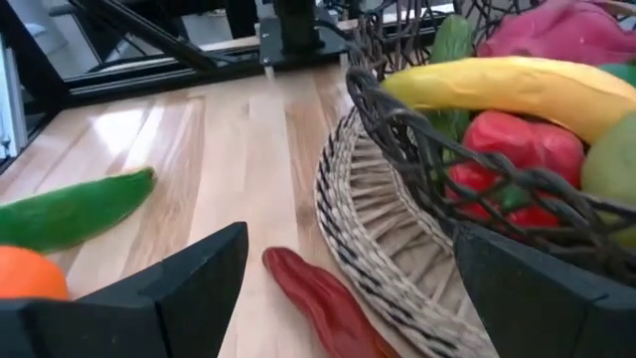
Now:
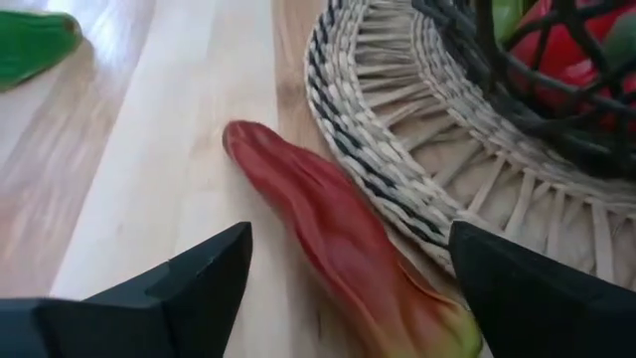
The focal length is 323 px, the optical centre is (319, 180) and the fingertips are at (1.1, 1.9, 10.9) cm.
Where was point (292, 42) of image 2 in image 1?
[304, 171]
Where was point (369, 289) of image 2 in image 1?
out of view
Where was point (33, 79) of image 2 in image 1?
[128, 216]
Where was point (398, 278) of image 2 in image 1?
[378, 356]
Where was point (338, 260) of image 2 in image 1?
[342, 348]
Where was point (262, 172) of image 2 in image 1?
[292, 288]
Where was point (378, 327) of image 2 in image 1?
out of view
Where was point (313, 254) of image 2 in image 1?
[328, 346]
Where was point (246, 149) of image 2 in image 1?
[280, 271]
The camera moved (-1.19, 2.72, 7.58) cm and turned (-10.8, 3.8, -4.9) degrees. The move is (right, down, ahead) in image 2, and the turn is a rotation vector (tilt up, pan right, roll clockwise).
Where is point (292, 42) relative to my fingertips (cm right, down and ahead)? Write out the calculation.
In image 1: (304, 171)
Lens distortion: small
Without the rotation = (304, 171) rotated by (10.8, -3.8, 4.9) degrees = (285, 107)
Shift in y = 107 − 42 = 65 px
Pixels from centre = 107 − 180 = -73 px
Depth = (focal length × move down − pixels from centre × move ahead) / shift = (323 × 2.72 − (-73) × 7.58) / 65 = (878.56 − (-553.34)) / 65 = 1431.9 / 65 = 22.0 cm
Right of the camera = (x − centre x) × depth / focal length = (292 − 319) × 22.0 / 323 = -1.8 cm
Down from the camera = (y − centre y) × depth / focal length = (42 − 180) × 22.0 / 323 = -9.4 cm
Offset = (right, down, depth) − fingertips = (-1.8, -9.4, 22.0) − (1.1, 1.9, 10.9) = (-2.9, -11.3, 11.1) cm
Between the fingers? no
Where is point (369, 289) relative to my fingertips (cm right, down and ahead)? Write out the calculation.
In image 1: out of view, so can't triangulate
Estimated depth ≈ 9.4 cm
Right of the camera = (x − centre x) × depth / focal length = (369 − 319) × 9.4 / 323 = 1.5 cm
Down from the camera = (y − centre y) × depth / focal length = (289 − 180) × 9.4 / 323 = 3.2 cm
Offset = (right, down, depth) − fingertips = (1.5, 3.2, 9.4) − (1.1, 1.9, 10.9) = (0.4, 1.3, -1.5) cm
Between the fingers? yes
